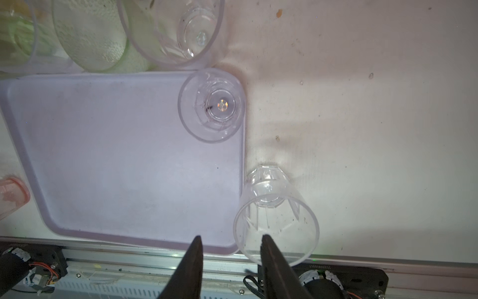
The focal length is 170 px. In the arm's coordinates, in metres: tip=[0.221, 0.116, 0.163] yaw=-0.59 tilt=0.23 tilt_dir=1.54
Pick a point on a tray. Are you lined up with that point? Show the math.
Tray: pixel (127, 182)
Spot straight below the gripper: (245, 157)
Error right in the picture ≈ -0.200 m
Error up in the picture ≈ -0.052 m
Picture right, in the arm's axes = (cos(yaw), sin(yaw)) = (cos(-0.59), sin(-0.59)) = (0.831, -0.556)
Picture up, in the arm's axes = (-sin(yaw), cos(yaw)) = (0.556, 0.831)
Move = error right · picture right + error up · picture up = -0.200 · (0.831, -0.556) + (-0.052) · (0.556, 0.831) = (-0.195, 0.068) m
New position = tip + move = (0.221, 0.116) + (-0.195, 0.068) = (0.026, 0.184) m
Length of the move = √((-0.195)² + 0.068²) = 0.207 m
Lined up (within 0.02 m)? 0.207 ≥ 0.02, so no
